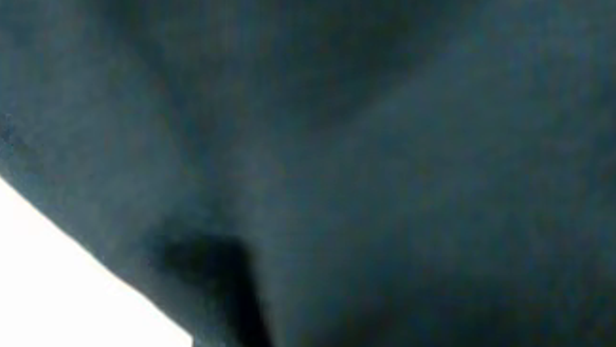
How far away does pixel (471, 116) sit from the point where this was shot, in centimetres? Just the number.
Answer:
12.5
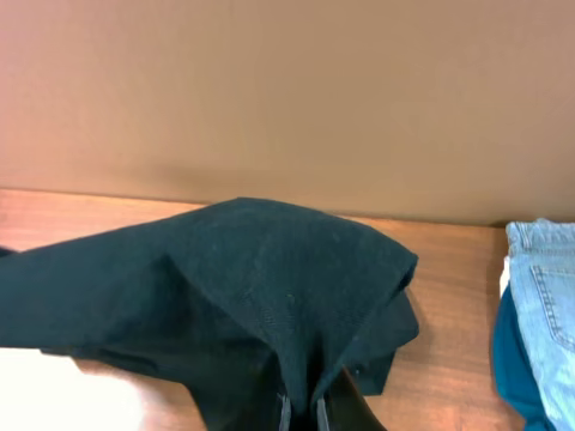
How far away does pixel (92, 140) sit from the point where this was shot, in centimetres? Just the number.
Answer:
62.1
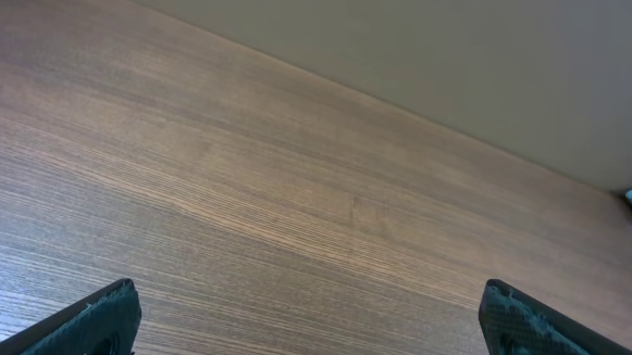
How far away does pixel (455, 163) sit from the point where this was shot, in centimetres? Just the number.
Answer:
54.9
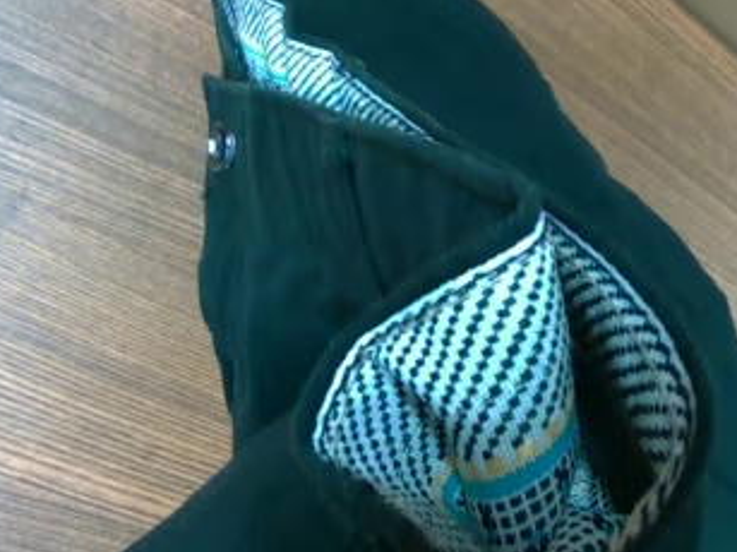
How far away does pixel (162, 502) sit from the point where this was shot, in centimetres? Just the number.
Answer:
34.5
